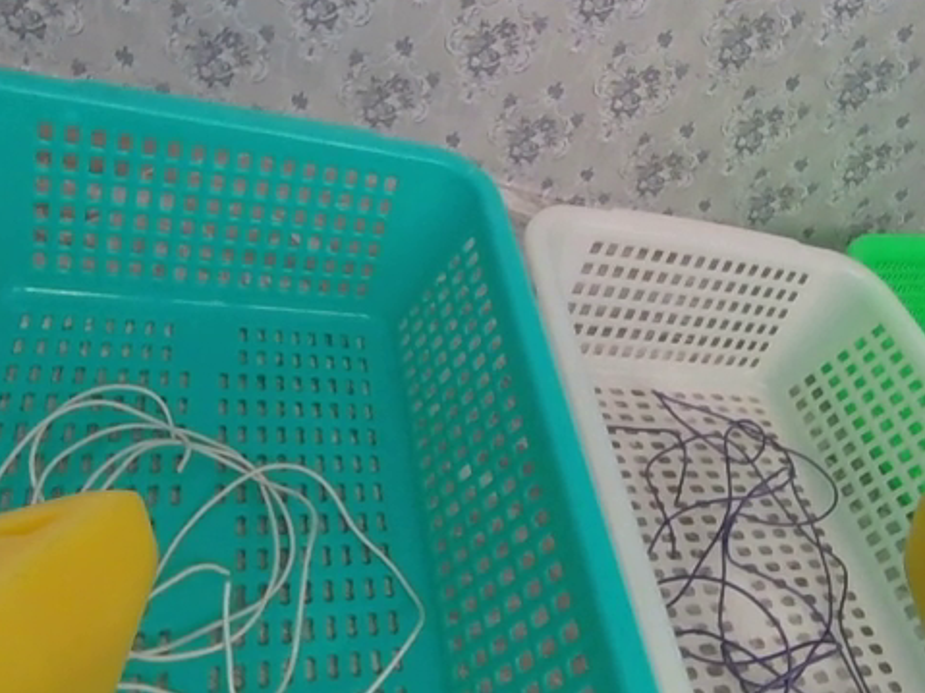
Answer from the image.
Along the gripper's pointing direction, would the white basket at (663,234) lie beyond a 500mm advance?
no

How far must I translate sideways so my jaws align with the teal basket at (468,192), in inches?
left 1.2in

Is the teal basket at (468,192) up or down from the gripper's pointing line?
down

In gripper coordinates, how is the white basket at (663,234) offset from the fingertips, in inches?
right 3.1in, down 4.2in and forward 12.9in

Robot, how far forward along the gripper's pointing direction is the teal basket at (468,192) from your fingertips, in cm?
30.2cm

